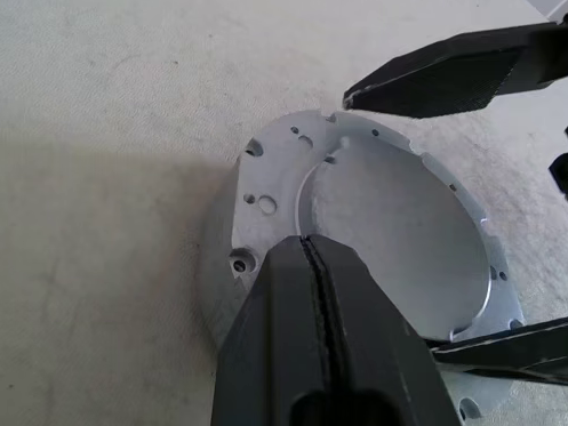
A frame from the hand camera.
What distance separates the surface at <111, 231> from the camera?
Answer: ~0.13 m
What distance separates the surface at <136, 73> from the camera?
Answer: ~0.16 m
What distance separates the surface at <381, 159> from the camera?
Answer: ~0.14 m
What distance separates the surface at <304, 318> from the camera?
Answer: ~0.06 m
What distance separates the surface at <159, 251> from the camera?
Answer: ~0.13 m
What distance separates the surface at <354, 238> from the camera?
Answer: ~0.12 m
